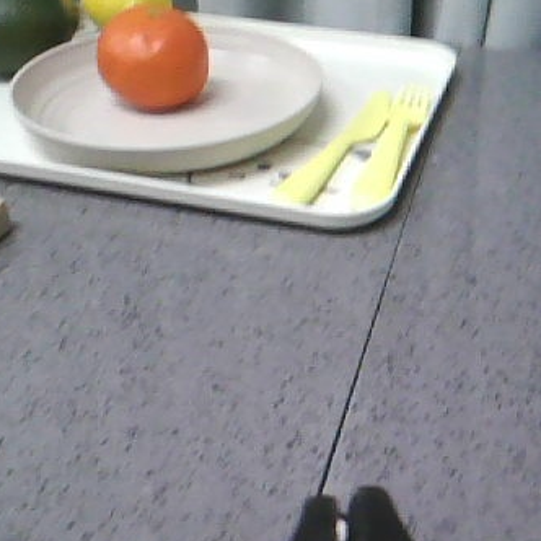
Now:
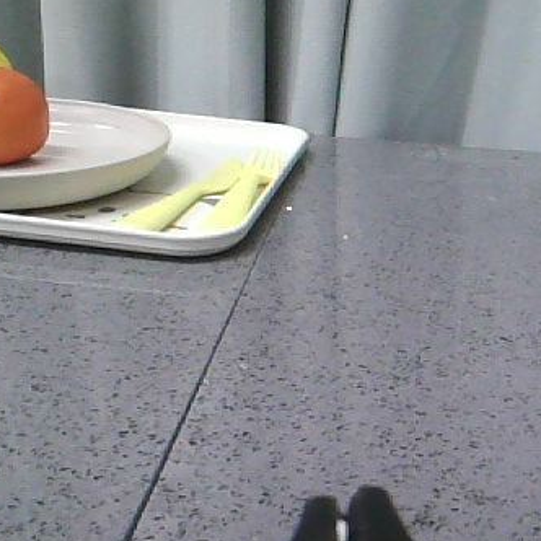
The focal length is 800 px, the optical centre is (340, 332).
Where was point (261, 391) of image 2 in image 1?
[407, 400]
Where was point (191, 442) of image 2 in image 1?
[347, 457]
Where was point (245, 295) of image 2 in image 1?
[392, 279]
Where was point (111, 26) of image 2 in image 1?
out of view
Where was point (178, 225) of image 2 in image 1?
[330, 187]
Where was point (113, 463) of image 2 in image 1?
[283, 477]
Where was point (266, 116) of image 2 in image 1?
[414, 22]
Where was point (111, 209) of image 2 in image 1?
[268, 165]
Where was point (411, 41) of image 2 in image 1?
out of view
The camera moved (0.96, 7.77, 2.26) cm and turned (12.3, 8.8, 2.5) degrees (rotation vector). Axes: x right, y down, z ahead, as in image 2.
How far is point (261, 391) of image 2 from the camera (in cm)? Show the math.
Match in image 1: (407, 400)
Lens distortion: small
With the camera's turn undone = (407, 400) rotated by (-12.3, -8.8, -2.5) degrees = (291, 579)
Parallax in y = 579 − 391 = 188 px
Pixels from centre = 579 − 332 = 247 px
Depth = (focal length × move down − pixels from centre × move ahead) ÷ parallax = (800 × 7.77 − 247 × 2.26) ÷ 188 = (6216 − 558.22) ÷ 188 = 5657.78 ÷ 188 = 30.1 cm
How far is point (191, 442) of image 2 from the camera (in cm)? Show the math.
Match in image 1: (347, 457)
Lens distortion: small
With the camera's turn undone = (347, 457) rotated by (-12.3, -8.8, -2.5) degrees = (229, 647)
Parallax in y = 647 − 442 = 205 px
Pixels from centre = 647 − 332 = 315 px
Depth = (focal length × move down − pixels from centre × move ahead) ÷ parallax = (800 × 7.77 − 315 × 2.26) ÷ 205 = (6216 − 711.9) ÷ 205 = 5504.1 ÷ 205 = 26.8 cm
